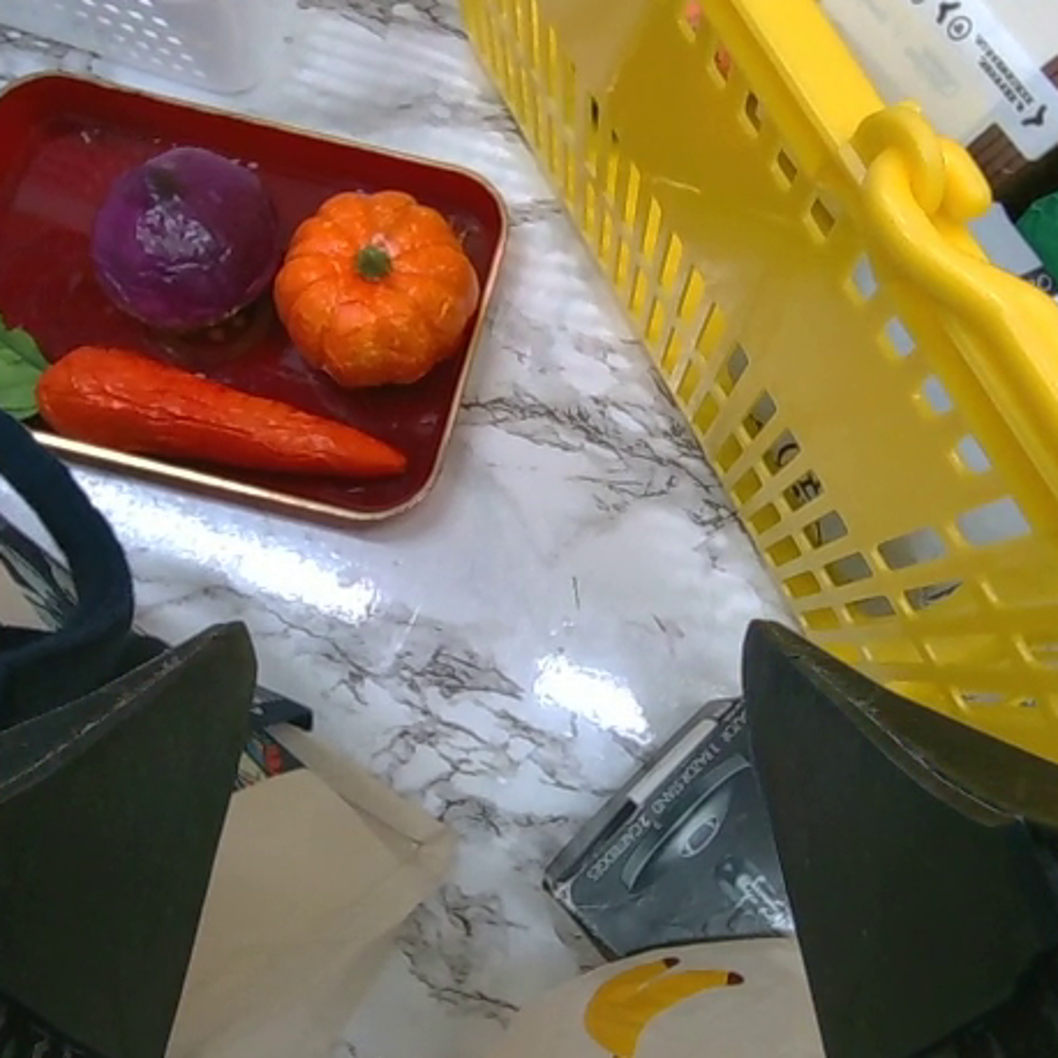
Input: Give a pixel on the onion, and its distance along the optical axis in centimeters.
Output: <183, 232>, 34.9cm
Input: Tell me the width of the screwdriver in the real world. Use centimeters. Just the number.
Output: screwdriver not visible
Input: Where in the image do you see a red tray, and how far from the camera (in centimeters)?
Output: <19, 176>, 41.3cm
